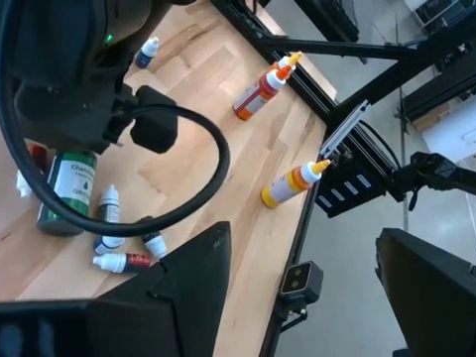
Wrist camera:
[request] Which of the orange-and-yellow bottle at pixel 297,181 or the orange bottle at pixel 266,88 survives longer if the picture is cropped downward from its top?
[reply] the orange-and-yellow bottle
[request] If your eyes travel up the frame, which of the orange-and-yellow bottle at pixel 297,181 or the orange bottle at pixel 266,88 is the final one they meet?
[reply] the orange bottle
